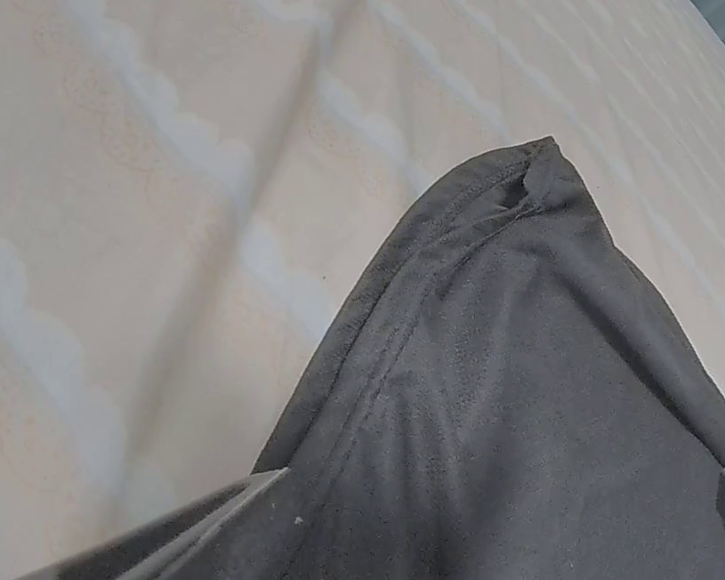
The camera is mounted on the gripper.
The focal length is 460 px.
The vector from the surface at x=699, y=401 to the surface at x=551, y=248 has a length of 129 millimeters.
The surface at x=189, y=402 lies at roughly 134 millimeters from the camera.
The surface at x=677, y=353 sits 213 millimeters from the camera.
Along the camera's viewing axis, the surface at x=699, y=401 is 208 millimeters out.
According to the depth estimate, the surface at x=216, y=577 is 77 millimeters from the camera.
